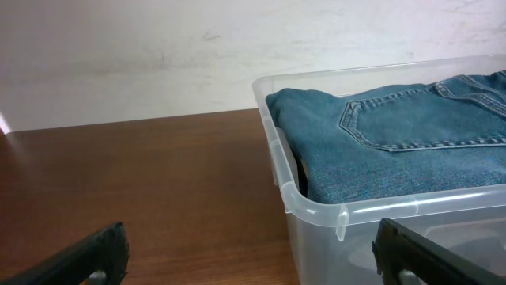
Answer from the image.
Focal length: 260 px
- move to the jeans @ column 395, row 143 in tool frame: right: 13.6 centimetres / down: 3.5 centimetres / forward: 14.7 centimetres
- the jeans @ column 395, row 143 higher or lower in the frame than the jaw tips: higher
